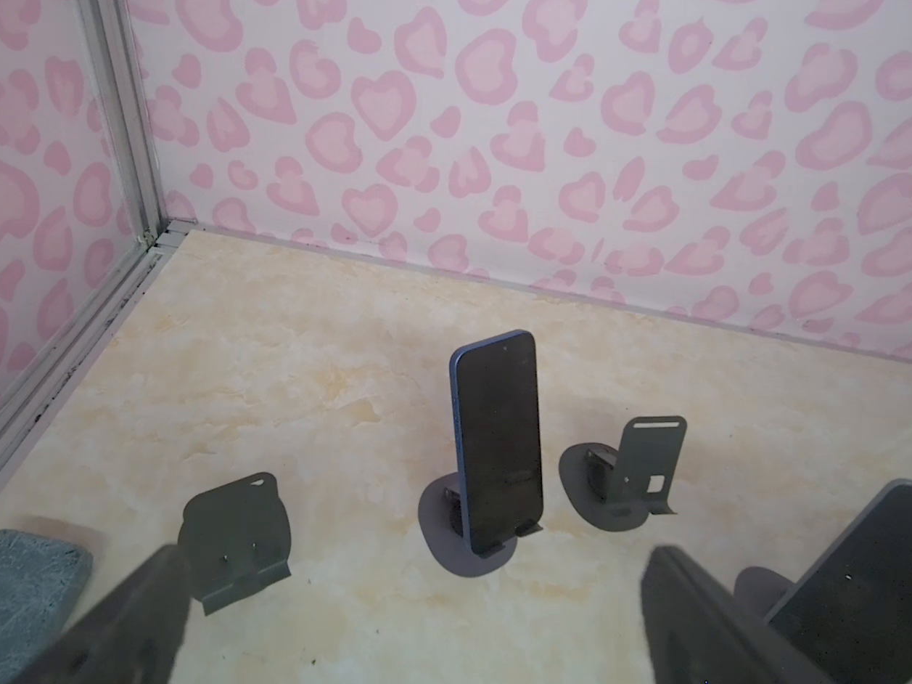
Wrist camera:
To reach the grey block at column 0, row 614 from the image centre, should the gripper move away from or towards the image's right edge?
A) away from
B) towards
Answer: A
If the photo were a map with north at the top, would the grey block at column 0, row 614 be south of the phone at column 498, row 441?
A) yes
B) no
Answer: A
